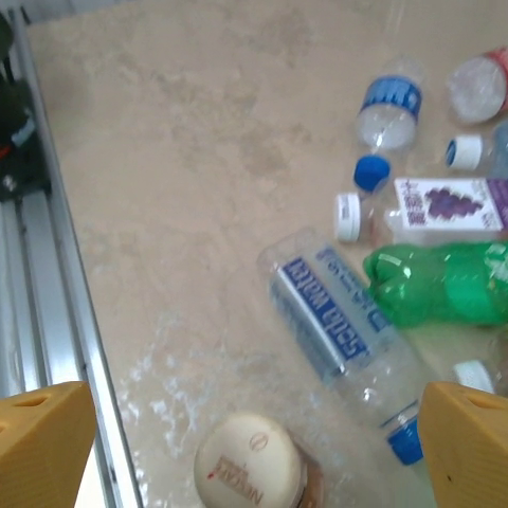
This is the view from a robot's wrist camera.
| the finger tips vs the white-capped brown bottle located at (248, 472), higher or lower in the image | Higher. |
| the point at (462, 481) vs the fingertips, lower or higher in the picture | Lower. |
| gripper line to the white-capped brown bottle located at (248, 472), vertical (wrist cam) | 3.9 centimeters down. |
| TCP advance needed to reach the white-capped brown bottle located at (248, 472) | 1.0 centimeters. |
